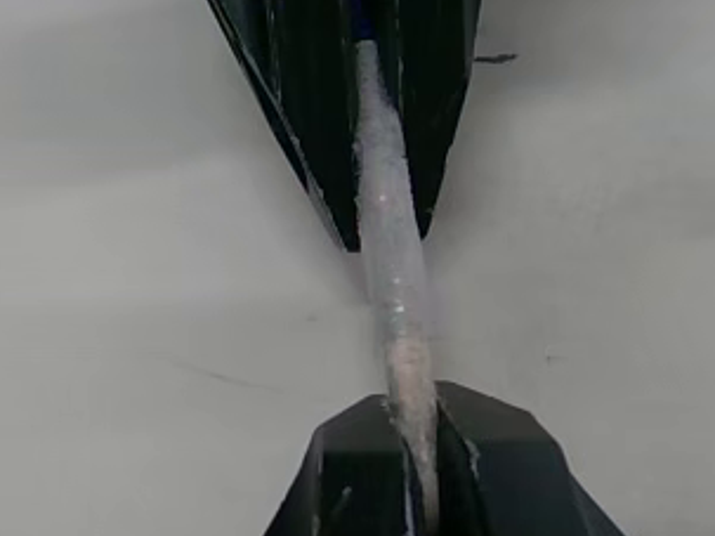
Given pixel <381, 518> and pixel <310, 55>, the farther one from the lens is pixel <310, 55>.
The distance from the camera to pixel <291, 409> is 10.7 centimeters.
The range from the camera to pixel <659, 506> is 10.0 centimeters.
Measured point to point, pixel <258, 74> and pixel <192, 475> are 4.5 centimeters apart.
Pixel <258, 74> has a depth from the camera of 9.6 centimeters.
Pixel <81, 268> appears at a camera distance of 11.6 centimeters.
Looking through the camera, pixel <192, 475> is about 10.4 centimeters away.
